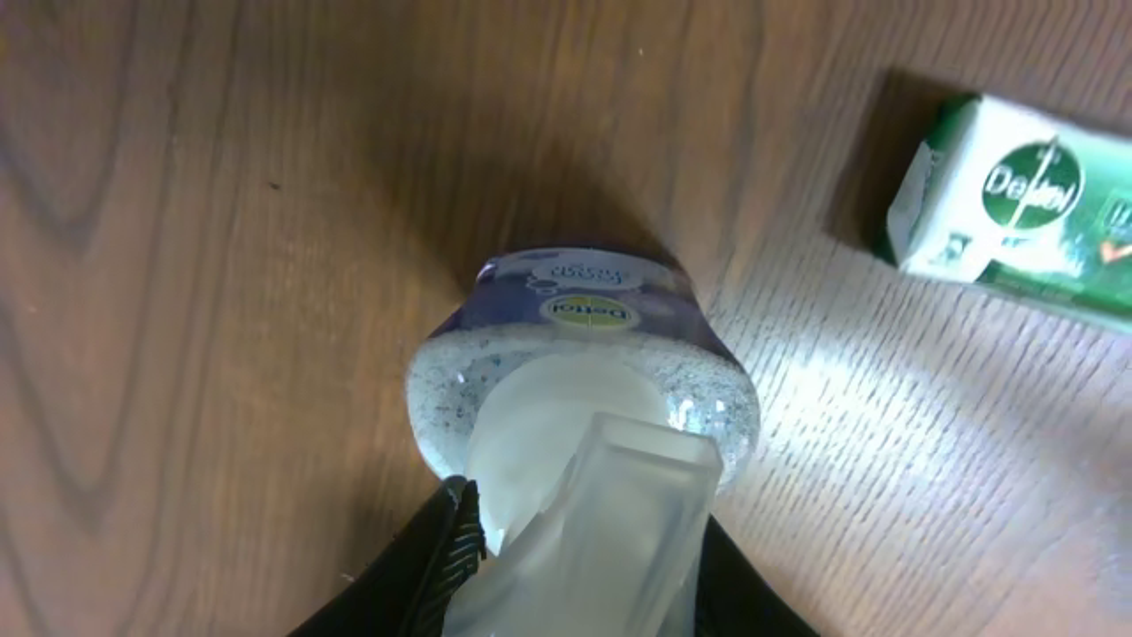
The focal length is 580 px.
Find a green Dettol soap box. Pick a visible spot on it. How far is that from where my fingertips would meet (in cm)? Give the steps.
Where the fingertips would meet: at (559, 526), depth ≈ 9.5 cm
Green Dettol soap box: at (1012, 206), depth ≈ 17.2 cm
Ahead = object depth - fingertip depth = 17.2 - 9.5 = 7.7 cm
Right of the fingertips ≈ 13.7 cm
Down from the fingertips ≈ -6.8 cm
Distance = √(ahead² + right² + down²) = √(7.7² + 13.7² + (-6.8)²) = 17.1 cm
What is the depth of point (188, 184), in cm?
21.8
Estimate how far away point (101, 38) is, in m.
0.20
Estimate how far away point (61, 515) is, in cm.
27.4
